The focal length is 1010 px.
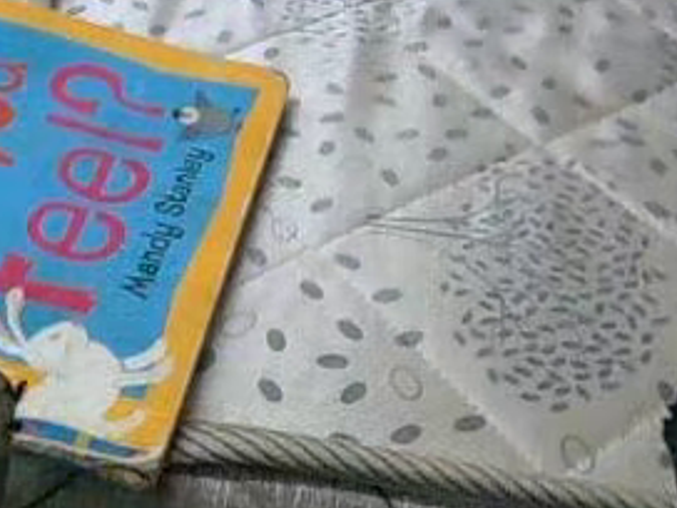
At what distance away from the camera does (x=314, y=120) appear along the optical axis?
0.360m

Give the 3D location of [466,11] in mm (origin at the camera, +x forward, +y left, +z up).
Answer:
(421, -50, 95)

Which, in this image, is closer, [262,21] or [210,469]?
[210,469]

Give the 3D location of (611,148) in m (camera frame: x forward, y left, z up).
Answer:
(0.368, -0.094, 0.036)

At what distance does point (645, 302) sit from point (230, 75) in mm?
157

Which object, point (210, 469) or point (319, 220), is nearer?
point (210, 469)

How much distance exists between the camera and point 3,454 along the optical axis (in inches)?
3.73

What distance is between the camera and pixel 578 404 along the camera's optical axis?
0.284m

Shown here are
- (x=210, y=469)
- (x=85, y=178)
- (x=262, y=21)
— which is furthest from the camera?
(x=262, y=21)

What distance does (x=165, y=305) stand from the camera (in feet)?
0.912

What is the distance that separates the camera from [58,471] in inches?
9.97

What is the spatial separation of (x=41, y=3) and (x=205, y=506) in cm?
21.6

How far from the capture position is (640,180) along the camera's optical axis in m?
0.358

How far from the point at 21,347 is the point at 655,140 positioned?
236mm

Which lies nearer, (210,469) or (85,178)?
(210,469)

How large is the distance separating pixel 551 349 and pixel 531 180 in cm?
7.4

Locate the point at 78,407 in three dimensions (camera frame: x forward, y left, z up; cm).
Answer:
(24.8, 6.5, -3.8)

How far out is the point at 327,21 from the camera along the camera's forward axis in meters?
0.405

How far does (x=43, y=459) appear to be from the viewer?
24.9 cm

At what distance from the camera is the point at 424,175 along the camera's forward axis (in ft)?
1.133

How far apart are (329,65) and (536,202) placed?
3.76 inches

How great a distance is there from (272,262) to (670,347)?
0.392 feet

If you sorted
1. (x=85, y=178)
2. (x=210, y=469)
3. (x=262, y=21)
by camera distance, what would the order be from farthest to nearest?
(x=262, y=21) > (x=85, y=178) > (x=210, y=469)
